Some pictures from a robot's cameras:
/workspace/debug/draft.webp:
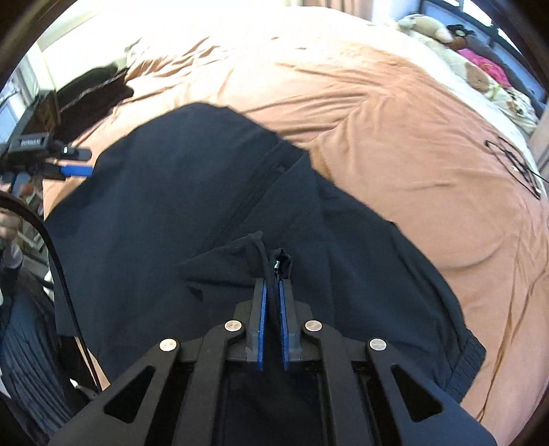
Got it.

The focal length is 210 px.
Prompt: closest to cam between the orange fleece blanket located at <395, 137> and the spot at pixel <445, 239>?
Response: the spot at pixel <445, 239>

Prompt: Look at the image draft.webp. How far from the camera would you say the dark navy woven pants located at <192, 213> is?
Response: 178 mm

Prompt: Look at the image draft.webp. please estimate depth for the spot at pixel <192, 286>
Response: 151 mm

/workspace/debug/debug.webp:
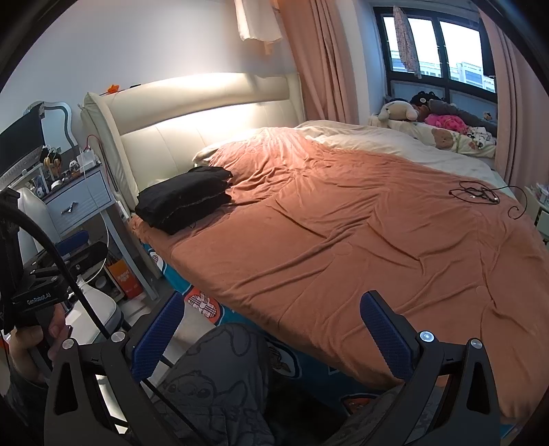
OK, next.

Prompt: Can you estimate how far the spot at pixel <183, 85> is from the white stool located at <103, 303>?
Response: 1202 mm

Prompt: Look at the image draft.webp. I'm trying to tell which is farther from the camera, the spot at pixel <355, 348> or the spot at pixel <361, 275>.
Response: the spot at pixel <361, 275>

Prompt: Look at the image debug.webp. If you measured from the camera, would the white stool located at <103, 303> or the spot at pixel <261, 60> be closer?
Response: the white stool located at <103, 303>

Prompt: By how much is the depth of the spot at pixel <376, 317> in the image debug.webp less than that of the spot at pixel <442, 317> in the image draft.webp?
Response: 30 mm

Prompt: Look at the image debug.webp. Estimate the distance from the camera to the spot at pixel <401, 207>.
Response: 428 mm

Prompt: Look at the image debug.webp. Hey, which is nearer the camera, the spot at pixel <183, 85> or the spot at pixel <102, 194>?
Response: the spot at pixel <102, 194>

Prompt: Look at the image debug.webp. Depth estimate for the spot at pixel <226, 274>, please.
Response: 340 mm

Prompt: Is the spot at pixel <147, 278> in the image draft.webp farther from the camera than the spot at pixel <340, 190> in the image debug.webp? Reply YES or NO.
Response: NO

